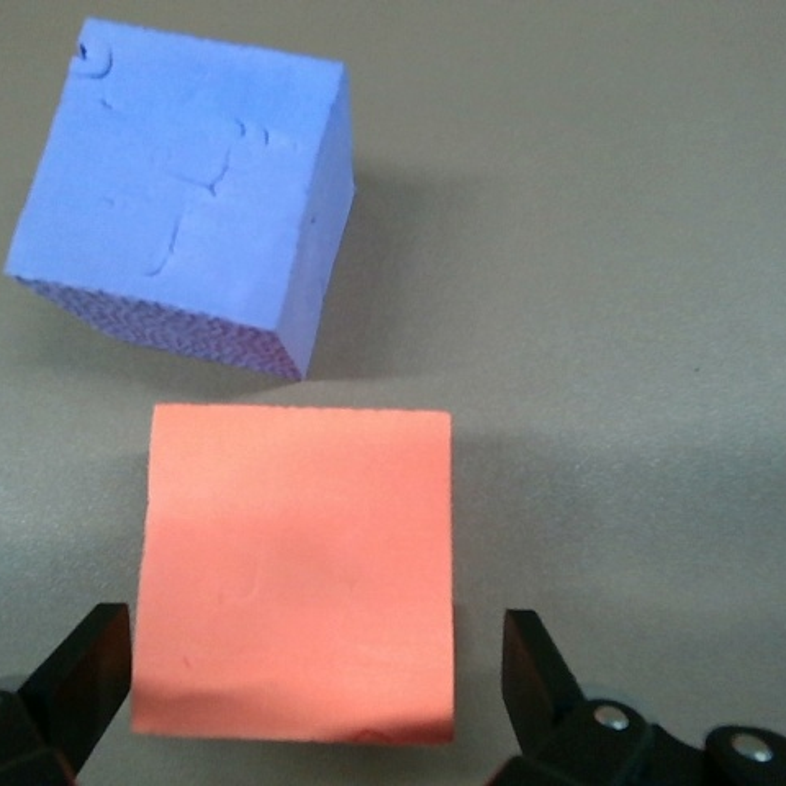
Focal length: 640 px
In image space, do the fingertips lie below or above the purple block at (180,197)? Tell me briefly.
In the photo, the fingertips are below the purple block at (180,197).

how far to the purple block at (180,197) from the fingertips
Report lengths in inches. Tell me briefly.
Roughly 4.4 inches.

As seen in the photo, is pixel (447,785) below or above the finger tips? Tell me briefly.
In the photo, pixel (447,785) is below the finger tips.

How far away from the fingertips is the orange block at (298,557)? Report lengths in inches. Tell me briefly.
Looks like 2.2 inches.

